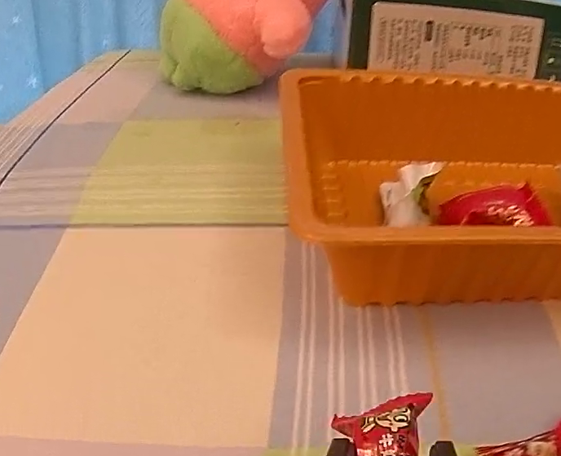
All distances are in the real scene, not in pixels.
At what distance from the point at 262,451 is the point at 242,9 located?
0.43m

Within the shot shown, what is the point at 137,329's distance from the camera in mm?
309

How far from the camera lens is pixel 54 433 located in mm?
250

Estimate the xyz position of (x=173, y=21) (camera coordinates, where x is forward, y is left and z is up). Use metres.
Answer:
(0.580, 0.112, 0.206)

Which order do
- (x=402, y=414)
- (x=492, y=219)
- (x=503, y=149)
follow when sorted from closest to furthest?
(x=402, y=414)
(x=492, y=219)
(x=503, y=149)

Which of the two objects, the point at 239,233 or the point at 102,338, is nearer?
the point at 102,338

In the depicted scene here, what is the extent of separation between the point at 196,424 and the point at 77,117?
1.285 ft

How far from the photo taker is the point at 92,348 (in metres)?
0.30

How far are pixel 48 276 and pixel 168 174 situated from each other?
134mm

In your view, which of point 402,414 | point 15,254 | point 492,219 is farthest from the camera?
point 15,254

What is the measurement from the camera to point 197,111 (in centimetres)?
55.9

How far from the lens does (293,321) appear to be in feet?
1.02

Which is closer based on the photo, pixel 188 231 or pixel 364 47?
pixel 188 231

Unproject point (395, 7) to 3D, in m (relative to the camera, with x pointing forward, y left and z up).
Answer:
(0.486, -0.090, 0.188)

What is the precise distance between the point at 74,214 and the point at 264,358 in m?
0.19

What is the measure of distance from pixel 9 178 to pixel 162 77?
0.25m

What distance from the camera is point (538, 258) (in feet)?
0.95

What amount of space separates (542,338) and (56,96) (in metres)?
0.54

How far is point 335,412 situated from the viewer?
25.9 centimetres

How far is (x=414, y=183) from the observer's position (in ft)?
1.23

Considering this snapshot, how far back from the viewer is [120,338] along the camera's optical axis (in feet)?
0.99

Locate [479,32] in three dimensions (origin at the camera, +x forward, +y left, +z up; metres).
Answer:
(0.491, -0.165, 0.174)

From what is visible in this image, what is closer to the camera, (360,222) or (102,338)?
(102,338)
